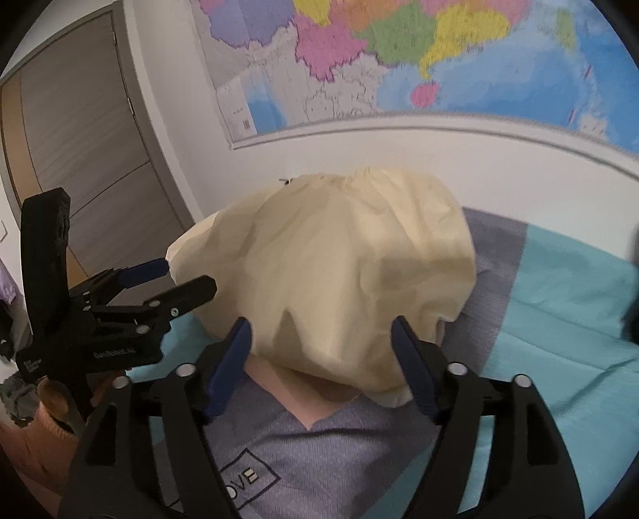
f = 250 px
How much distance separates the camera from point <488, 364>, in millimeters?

153

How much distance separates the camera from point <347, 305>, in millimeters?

144

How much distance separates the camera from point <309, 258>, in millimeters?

173

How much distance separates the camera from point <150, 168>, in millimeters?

981

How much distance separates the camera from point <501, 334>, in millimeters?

167

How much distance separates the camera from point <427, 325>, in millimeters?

121

